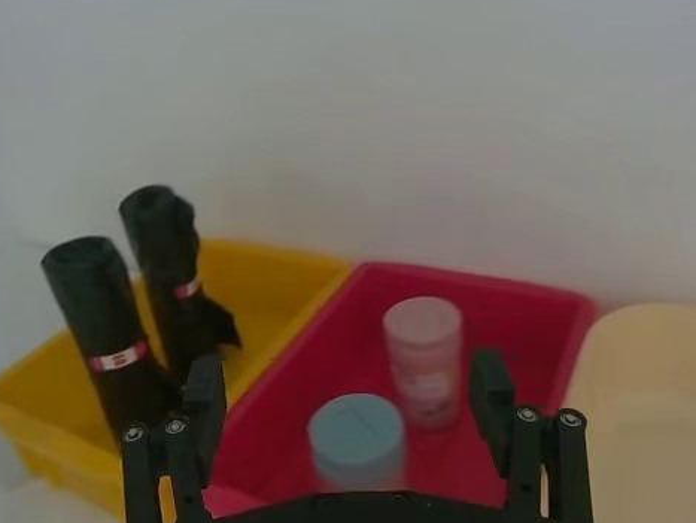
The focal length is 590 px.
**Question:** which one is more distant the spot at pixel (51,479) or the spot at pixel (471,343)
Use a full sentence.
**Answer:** Of the spot at pixel (51,479) and the spot at pixel (471,343), the one farther from the camera is the spot at pixel (471,343).

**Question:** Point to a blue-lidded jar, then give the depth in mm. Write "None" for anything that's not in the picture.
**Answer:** (353,434), 307 millimeters

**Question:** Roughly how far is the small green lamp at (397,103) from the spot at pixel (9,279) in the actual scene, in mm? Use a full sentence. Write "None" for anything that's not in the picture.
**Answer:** None

